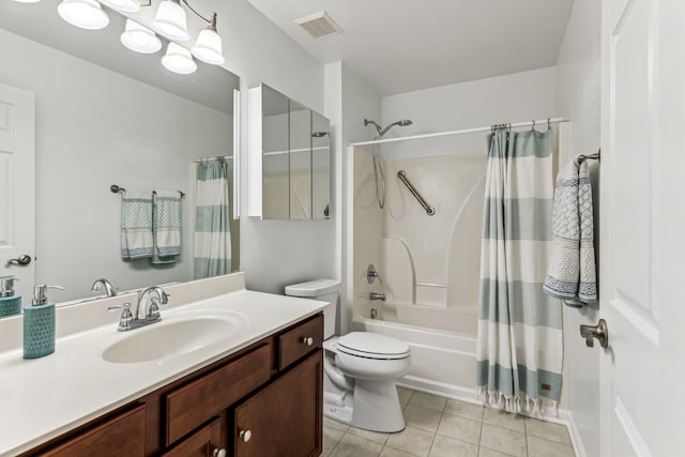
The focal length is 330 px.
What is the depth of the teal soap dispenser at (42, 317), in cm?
90.7
